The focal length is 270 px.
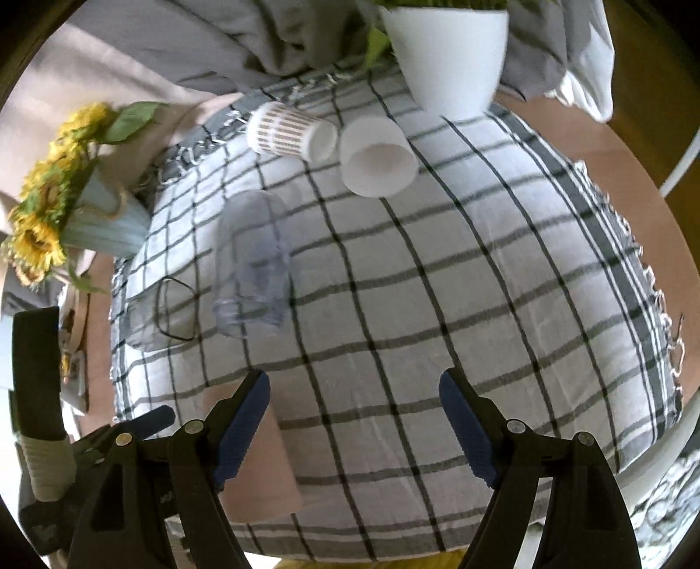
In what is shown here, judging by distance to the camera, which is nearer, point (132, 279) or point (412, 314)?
point (412, 314)

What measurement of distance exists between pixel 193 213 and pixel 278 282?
228 mm

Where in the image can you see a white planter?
(446, 57)

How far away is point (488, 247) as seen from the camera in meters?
0.207

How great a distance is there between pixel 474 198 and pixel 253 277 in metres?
0.206

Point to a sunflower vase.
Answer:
[88, 210]

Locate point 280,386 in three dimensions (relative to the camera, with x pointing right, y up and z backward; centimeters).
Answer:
(-6.4, -7.5, -22.2)

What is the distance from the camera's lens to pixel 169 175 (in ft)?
1.214

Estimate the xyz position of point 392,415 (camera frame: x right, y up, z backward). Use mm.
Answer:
(30, -88, -191)

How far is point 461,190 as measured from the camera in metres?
0.228

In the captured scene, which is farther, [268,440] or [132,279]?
[132,279]

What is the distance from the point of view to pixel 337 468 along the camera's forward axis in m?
0.189

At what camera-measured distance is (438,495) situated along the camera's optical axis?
0.532 ft

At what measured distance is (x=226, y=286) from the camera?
18.9 cm

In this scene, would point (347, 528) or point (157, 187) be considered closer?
point (347, 528)

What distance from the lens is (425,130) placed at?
0.262 metres

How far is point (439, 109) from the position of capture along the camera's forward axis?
0.256 m

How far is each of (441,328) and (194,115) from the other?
1.726ft

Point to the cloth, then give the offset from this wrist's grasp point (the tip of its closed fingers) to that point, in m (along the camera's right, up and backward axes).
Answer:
(437, 285), offset (0.068, 0.049, -0.082)

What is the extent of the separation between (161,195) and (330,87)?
0.354 metres
